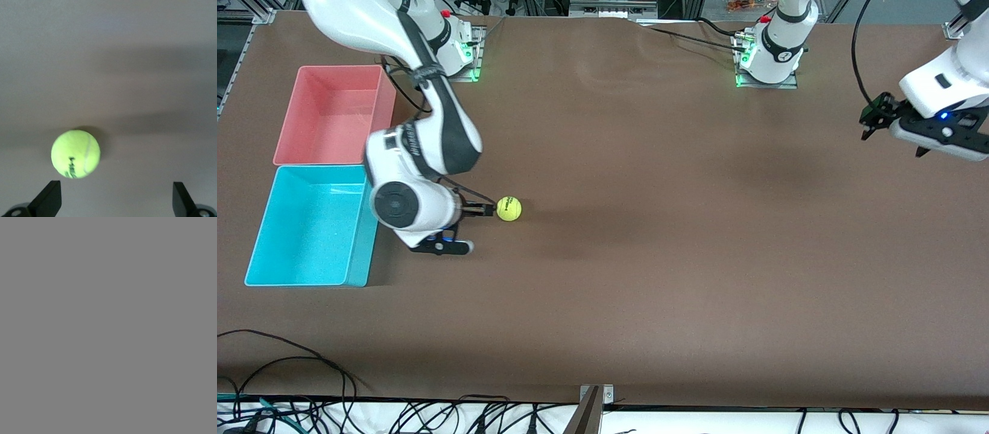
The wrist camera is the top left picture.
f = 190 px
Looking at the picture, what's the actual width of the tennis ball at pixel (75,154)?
6.5 cm

